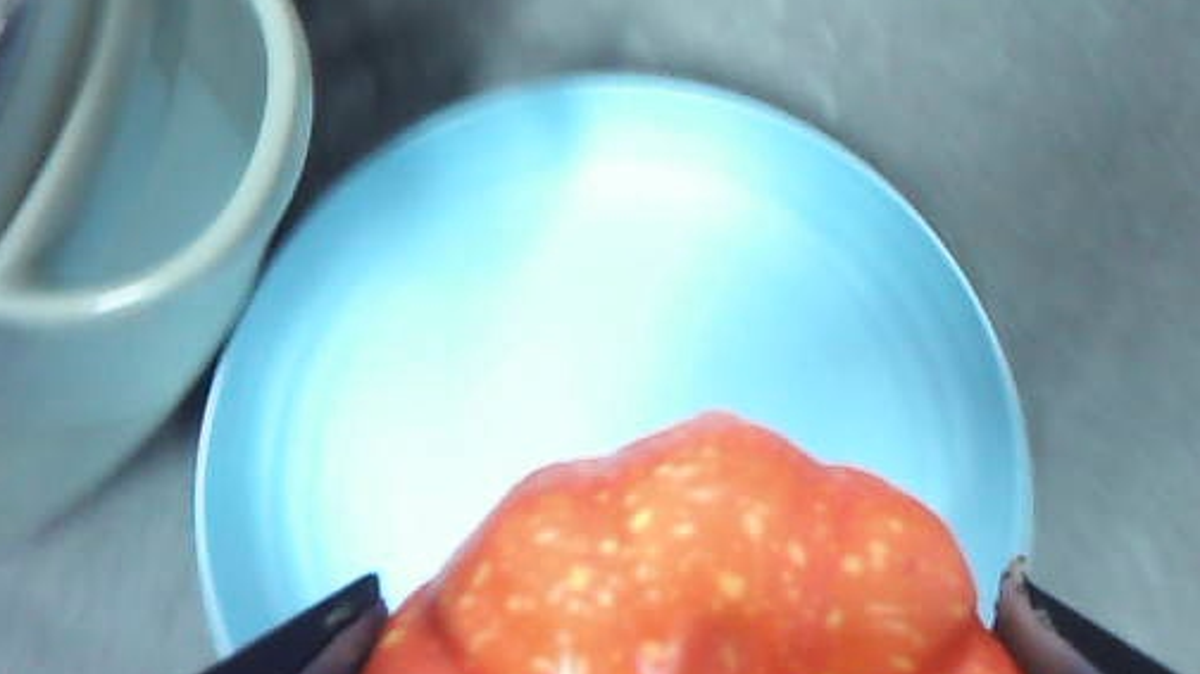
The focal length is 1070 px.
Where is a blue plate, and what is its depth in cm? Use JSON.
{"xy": [582, 263], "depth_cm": 28.7}
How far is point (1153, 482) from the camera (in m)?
0.30
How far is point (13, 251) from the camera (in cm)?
16.3
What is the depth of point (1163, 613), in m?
0.29
